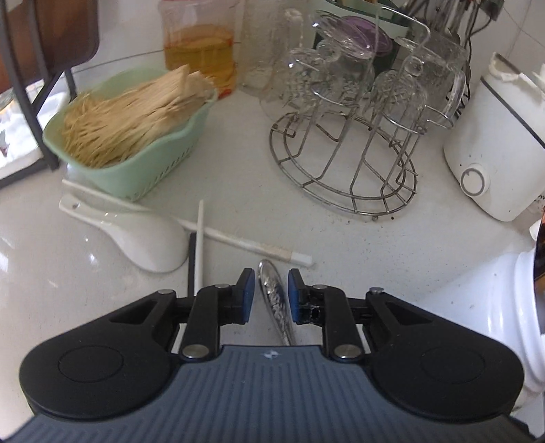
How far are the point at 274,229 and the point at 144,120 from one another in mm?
129

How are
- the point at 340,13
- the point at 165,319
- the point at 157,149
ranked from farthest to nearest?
1. the point at 340,13
2. the point at 157,149
3. the point at 165,319

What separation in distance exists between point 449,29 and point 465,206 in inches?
13.88

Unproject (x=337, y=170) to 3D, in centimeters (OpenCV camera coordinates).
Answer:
(6.6, -5.1, 25.2)

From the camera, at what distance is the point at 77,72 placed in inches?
10.08

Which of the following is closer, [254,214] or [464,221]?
[254,214]

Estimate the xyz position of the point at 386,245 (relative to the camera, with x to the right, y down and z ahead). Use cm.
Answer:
(10.1, 2.2, 21.2)

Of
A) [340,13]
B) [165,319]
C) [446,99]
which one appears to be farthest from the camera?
[446,99]

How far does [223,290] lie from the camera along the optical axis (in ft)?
0.326

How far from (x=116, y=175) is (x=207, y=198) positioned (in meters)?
0.084

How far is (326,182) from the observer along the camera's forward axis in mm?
240

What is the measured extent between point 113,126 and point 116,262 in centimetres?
10.5

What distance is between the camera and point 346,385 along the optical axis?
0.156 feet

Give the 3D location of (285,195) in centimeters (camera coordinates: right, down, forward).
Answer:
(1.1, -2.3, 22.6)

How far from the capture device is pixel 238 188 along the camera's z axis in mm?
223

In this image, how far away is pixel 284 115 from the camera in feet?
0.949

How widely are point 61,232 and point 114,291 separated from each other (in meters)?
0.084

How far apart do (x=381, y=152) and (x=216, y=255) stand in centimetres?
22.3

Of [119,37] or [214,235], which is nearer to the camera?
[214,235]

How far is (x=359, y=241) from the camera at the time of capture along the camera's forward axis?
0.691 feet

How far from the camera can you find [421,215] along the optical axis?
9.38 inches

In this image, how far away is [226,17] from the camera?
0.225m

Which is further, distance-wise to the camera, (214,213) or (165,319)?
(214,213)
